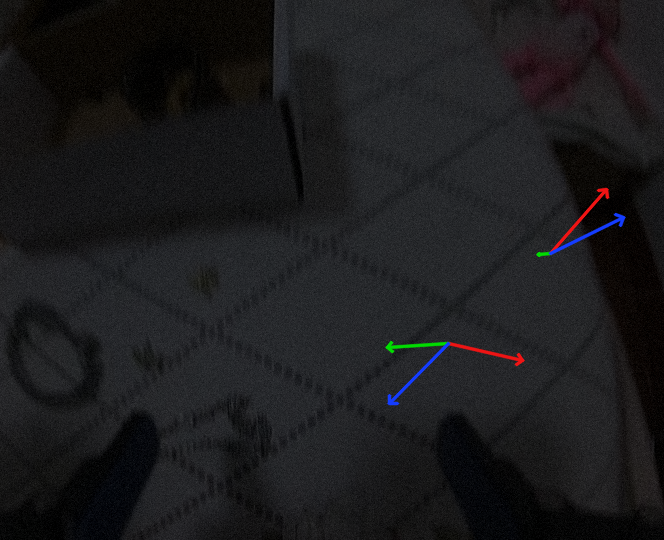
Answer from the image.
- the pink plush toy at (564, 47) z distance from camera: 20.0 in
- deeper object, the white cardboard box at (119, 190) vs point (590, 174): point (590, 174)
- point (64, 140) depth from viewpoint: 8.1 in
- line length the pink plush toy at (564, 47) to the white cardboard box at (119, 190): 27.6 in
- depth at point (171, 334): 6.4 in
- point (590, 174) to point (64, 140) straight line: 26.6 in
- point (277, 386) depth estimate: 6.1 in
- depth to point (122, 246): 7.0 in
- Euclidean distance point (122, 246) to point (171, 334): 2.2 in
